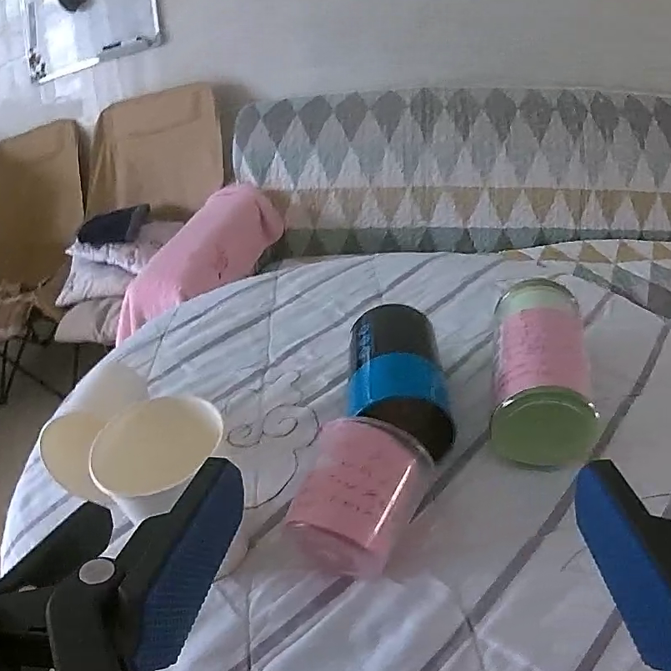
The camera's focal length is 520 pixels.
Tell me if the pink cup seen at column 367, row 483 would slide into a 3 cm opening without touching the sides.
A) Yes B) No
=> B) No
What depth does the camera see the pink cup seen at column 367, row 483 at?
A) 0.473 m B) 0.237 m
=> B) 0.237 m
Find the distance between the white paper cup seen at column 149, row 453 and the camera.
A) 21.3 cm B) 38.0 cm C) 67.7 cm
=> A) 21.3 cm
